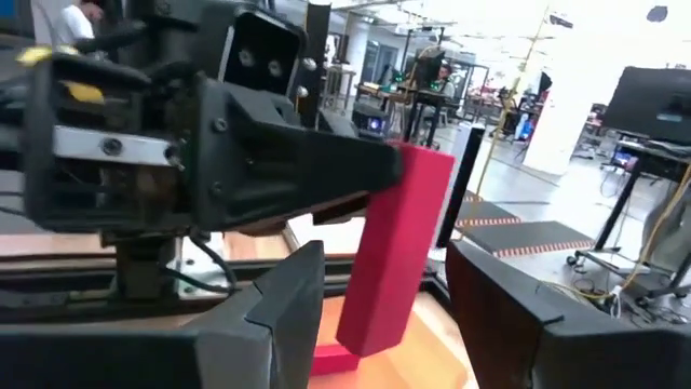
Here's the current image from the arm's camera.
<question>What lateral offset separates the red block @ (404, 209) from the gripper's fingertips (cm)?</question>
<answer>0.7 cm to the right</answer>
<question>Robot self-check: advance 3 cm in gripper direction; still short of the red block @ (404, 209)? Write 1 for yes and 0 for no.</question>
<answer>0</answer>
<question>In the wrist cam, what up/down offset separates the end effector's pointing axis from the red block @ (404, 209) (cm)?</question>
<answer>1.0 cm up</answer>
